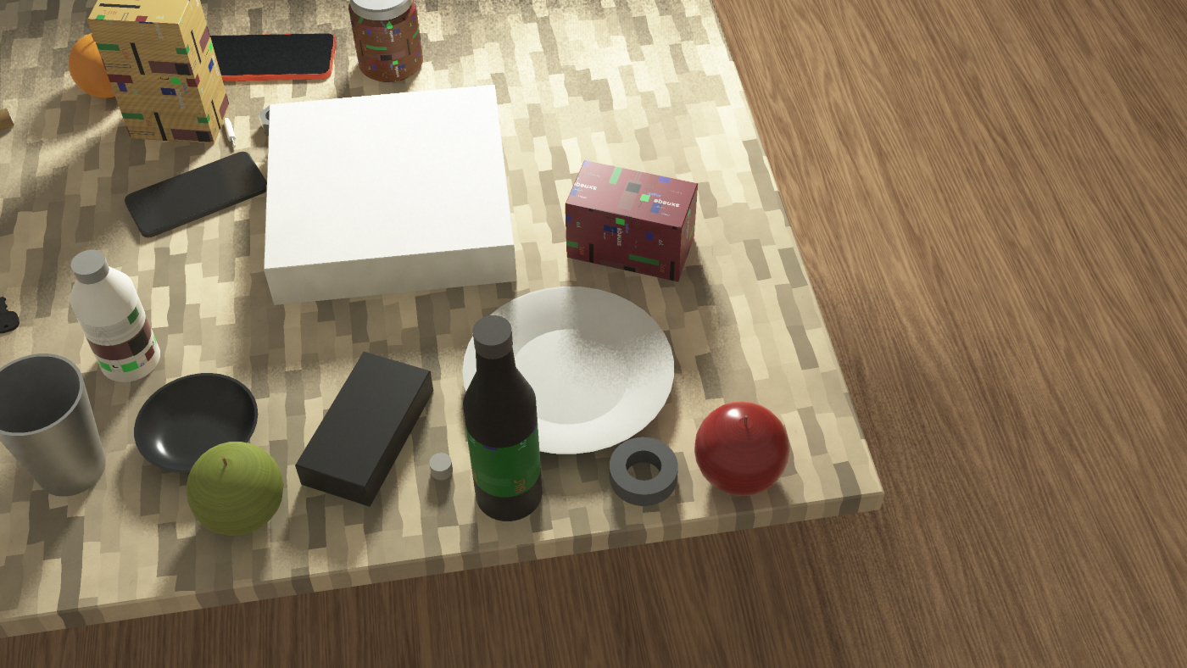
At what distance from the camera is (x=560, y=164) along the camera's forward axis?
1497 millimetres

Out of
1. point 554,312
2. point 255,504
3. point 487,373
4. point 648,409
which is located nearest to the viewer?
point 487,373

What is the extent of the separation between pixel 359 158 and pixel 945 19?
1576 millimetres

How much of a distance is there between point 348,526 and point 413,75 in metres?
0.604

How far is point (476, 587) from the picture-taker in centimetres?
187.2

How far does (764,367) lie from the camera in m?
1.319

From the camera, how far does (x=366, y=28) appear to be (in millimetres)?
1521

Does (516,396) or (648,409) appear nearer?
(516,396)

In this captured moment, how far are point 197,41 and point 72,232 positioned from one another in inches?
9.45

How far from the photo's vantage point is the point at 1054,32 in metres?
2.607

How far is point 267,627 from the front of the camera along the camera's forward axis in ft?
6.027

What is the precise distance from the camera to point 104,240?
1.431 m

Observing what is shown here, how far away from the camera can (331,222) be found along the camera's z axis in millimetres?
1369

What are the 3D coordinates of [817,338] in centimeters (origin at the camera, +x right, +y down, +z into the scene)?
(21.9, 0.5, 134.1)

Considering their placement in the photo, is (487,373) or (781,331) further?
(781,331)

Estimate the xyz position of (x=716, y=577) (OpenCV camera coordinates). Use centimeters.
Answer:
(16.9, 33.4, 187.9)

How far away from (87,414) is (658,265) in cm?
55.5

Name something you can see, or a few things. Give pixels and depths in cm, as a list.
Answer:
- cup [36,405]: 122.4 cm
- key [7,318]: 136.1 cm
